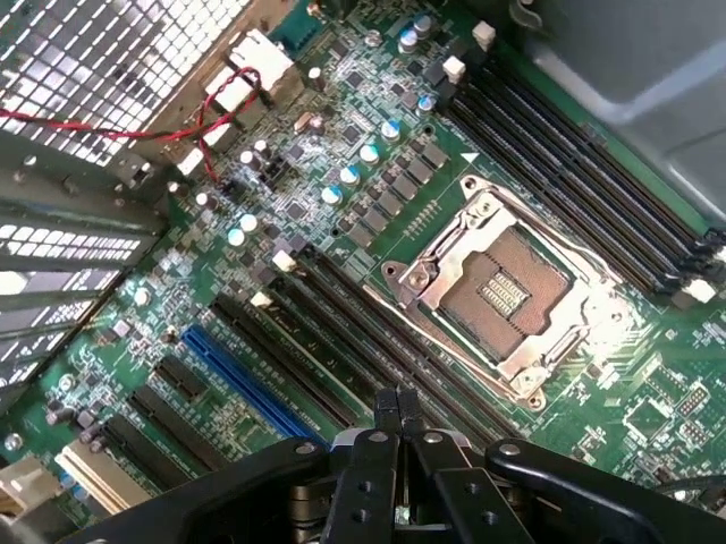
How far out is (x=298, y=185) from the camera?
216 mm

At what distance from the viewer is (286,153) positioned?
8.52 inches

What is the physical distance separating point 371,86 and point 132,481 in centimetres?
22.6

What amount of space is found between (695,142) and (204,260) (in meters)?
0.220

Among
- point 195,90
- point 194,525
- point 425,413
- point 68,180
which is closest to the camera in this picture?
point 194,525

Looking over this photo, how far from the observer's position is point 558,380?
211 mm

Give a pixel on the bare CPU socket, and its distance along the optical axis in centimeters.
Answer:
(509, 288), 21.1 centimeters

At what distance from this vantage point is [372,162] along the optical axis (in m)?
0.210

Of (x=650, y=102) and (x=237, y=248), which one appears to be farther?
(x=237, y=248)

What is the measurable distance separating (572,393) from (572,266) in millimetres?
60

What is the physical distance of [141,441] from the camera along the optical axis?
0.217 meters

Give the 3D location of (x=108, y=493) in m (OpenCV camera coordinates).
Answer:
(-0.119, 0.102, 0.207)

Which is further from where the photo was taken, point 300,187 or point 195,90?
point 300,187

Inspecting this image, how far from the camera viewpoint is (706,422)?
20.8 cm

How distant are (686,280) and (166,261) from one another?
241 mm

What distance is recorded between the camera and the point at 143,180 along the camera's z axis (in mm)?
197

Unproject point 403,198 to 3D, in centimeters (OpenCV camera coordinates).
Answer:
(1.9, -3.7, 21.2)

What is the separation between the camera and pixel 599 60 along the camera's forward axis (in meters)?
0.185
